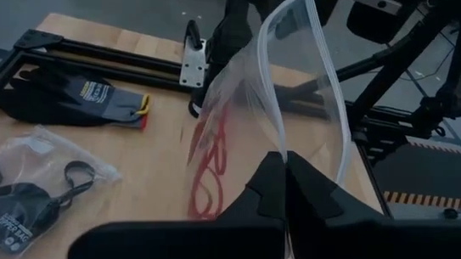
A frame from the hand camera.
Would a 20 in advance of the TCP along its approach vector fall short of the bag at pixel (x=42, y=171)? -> No
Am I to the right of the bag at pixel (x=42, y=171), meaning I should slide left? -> Yes
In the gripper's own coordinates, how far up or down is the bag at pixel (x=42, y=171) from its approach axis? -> 5.9 in down
